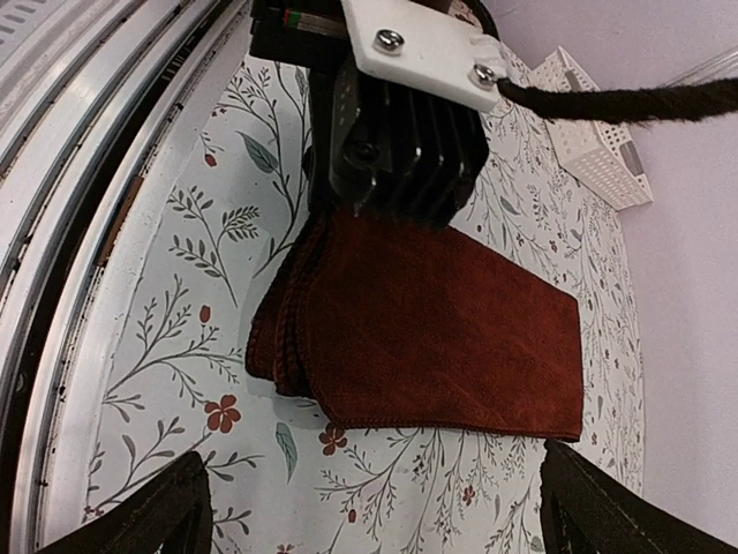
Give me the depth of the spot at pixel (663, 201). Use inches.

Estimated at 23.7in.

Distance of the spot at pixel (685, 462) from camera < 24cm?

No

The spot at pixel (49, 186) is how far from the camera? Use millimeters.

Estimated at 145mm.

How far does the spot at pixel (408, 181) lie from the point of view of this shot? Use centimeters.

Roughly 8.2cm.

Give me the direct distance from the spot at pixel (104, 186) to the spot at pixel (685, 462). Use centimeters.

Around 76.1cm, point to point.

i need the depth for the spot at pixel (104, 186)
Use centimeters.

I'd estimate 18.0cm.

